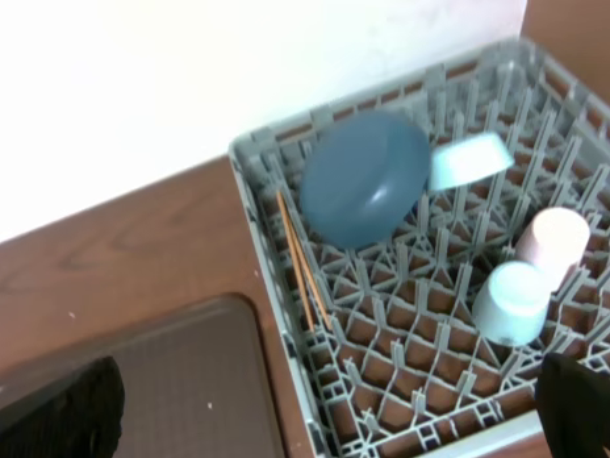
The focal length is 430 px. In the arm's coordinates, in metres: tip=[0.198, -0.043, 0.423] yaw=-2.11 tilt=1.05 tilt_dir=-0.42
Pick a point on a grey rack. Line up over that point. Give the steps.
Grey rack: at (416, 394)
Spot straight below the gripper: below the image
Error right in the image ≈ 0.025 m
Error up in the image ≈ 0.096 m
Image right, in the arm's axes = (cos(yaw), sin(yaw)) = (cos(-2.11), sin(-2.11)) = (-0.513, -0.858)
Image up, in the arm's axes = (-sin(yaw), cos(yaw)) = (0.858, -0.513)
Move = error right × image right + error up × image up = 0.025 × (-0.513, -0.858) + 0.096 × (0.858, -0.513) = (0.070, -0.071) m
Goal = tip + move = (0.198, -0.043) + (0.070, -0.071) = (0.268, -0.114) m
Distance to move = √(0.070² + (-0.071)²) = 0.100 m
Lined up to begin with (within 0.02 m)? 0.100 ≥ 0.02, so no
